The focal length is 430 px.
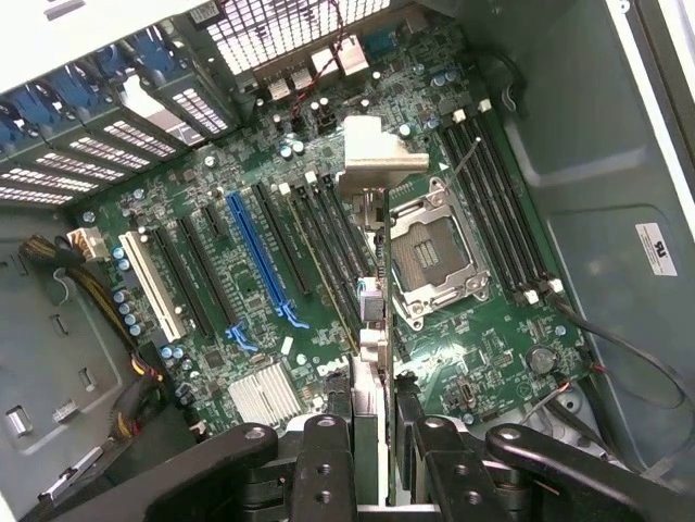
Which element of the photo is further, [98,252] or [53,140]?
[98,252]

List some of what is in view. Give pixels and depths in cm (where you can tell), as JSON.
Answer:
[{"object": "silver end bracket", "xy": [380, 152]}, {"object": "open CPU socket", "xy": [428, 255], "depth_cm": 32.5}]

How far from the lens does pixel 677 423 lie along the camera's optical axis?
0.264 meters

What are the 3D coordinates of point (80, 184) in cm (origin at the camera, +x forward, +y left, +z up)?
(28.6, 17.9, 5.5)

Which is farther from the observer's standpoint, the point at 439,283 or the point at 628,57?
the point at 439,283

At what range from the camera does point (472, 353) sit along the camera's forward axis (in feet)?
1.097

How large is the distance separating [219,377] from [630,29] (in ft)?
1.057

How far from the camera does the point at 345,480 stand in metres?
0.086

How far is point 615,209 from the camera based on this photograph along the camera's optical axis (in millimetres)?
243

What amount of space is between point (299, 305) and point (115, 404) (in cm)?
13.7

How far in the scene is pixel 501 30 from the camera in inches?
10.81

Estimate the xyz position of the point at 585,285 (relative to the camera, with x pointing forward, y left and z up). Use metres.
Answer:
(0.308, -0.174, -0.014)

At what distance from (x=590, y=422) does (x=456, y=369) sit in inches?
5.27

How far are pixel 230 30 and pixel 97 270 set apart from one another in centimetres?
20.0

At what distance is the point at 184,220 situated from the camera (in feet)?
1.034

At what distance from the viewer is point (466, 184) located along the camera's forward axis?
0.322 meters

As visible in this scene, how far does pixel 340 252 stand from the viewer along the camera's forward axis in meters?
0.323
